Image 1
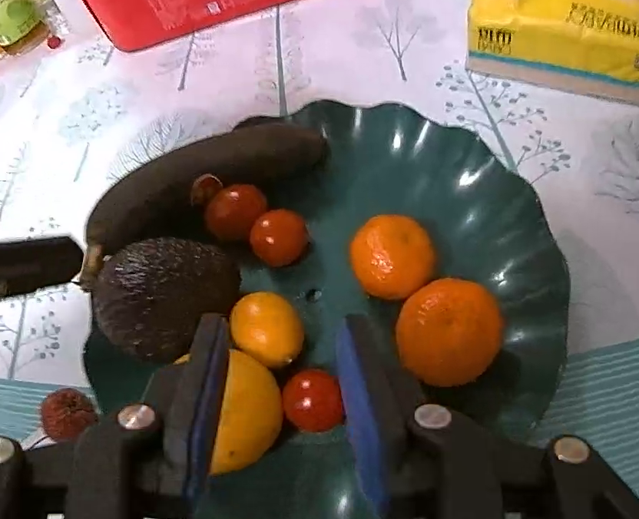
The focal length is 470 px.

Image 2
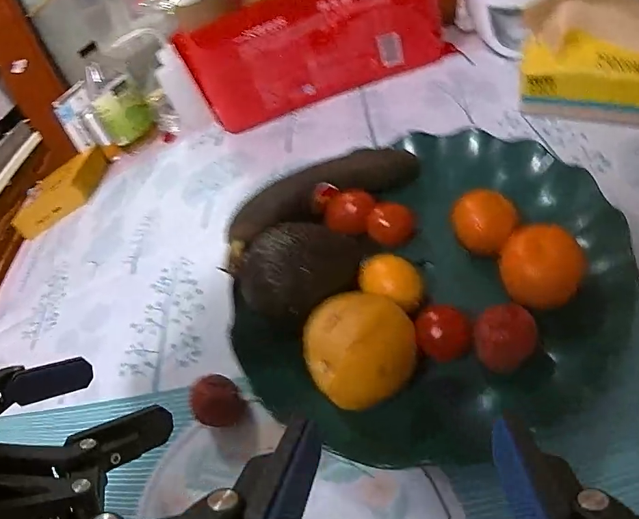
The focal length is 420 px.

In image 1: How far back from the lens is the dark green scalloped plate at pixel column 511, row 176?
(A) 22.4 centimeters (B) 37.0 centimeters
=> A
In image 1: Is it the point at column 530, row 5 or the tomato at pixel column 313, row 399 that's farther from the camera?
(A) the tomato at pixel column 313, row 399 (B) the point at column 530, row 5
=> B
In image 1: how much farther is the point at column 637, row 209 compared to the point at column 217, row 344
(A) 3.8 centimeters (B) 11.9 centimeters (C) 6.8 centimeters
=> B
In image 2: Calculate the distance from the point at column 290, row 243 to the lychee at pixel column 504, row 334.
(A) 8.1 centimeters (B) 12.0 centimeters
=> B
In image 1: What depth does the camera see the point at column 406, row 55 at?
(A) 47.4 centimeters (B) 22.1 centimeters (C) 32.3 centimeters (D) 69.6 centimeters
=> C
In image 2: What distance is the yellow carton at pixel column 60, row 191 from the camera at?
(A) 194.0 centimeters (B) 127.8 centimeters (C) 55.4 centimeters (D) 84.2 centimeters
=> C
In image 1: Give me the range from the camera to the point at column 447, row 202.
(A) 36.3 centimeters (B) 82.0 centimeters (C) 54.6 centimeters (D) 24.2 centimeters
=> D
